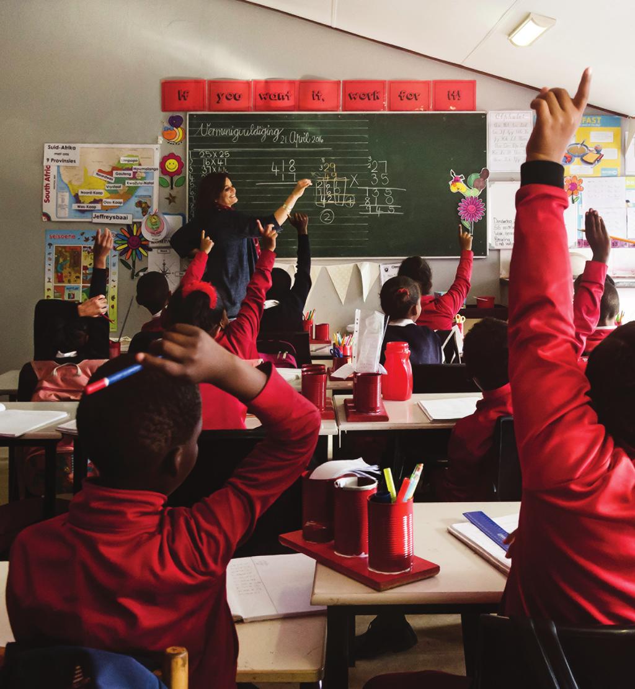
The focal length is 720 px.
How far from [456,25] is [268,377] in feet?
14.7

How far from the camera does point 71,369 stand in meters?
3.14

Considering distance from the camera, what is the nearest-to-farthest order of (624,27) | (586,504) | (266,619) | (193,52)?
(586,504), (266,619), (624,27), (193,52)

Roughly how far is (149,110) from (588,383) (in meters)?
5.24

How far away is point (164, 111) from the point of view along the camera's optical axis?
552cm

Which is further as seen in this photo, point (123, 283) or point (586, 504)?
point (123, 283)

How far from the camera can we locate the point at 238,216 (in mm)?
4801

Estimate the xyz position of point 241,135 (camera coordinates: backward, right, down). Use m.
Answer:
(-5.52, -0.58, -1.60)

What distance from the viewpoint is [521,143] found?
5539mm

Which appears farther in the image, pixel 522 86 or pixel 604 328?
pixel 522 86

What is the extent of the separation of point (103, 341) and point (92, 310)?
283 mm

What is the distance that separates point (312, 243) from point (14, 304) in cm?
238

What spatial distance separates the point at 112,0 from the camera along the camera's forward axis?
18.0ft

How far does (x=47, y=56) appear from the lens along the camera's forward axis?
553 cm

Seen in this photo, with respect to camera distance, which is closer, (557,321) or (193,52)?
(557,321)

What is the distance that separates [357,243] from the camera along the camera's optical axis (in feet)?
18.3

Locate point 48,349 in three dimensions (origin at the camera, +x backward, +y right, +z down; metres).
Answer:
(-3.71, -1.39, 0.03)

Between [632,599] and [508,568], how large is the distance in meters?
0.34

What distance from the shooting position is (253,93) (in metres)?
5.48

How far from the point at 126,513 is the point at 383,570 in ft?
1.55

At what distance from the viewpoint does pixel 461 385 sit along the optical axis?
3.12 m

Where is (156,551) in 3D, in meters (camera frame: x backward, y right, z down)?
(-0.96, -0.21, 0.28)

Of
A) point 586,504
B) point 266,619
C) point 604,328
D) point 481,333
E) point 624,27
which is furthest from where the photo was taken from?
point 624,27
